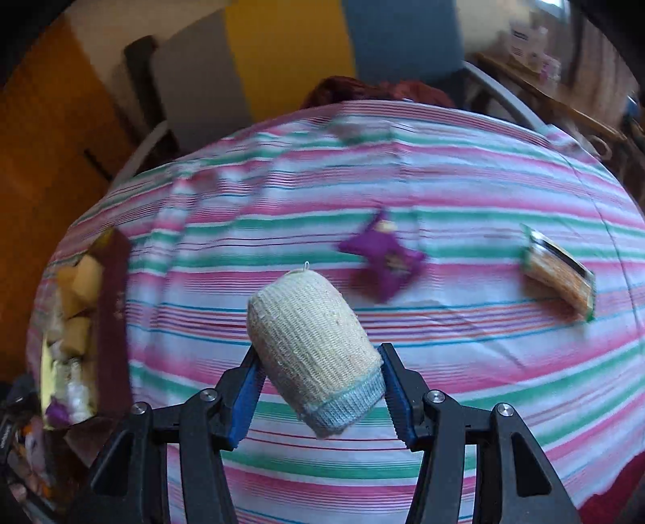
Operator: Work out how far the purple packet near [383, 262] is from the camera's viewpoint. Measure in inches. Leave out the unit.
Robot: 7.4
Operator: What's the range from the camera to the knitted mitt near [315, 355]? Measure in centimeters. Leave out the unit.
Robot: 9.3
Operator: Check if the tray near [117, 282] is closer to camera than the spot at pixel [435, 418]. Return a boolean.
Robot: False
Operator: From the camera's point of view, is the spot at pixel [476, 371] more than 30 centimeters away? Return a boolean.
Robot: False
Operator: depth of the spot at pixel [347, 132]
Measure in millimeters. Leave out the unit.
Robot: 302
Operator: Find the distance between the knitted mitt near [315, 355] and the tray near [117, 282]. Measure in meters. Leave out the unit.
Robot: 0.303
